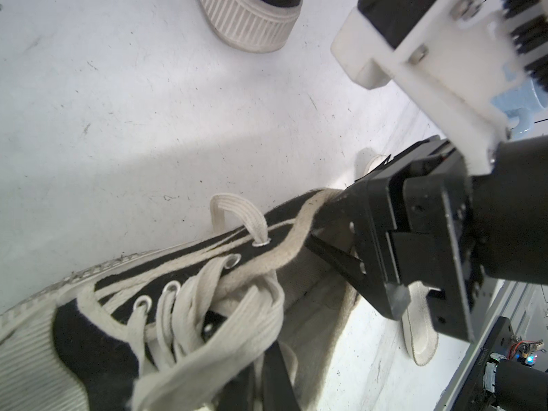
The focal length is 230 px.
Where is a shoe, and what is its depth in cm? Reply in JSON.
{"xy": [253, 24], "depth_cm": 16.7}
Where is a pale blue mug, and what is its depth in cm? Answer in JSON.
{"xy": [522, 104], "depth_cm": 8.4}
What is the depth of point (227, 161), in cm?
18.0
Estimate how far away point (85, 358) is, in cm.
9.6
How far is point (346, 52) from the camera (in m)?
0.112
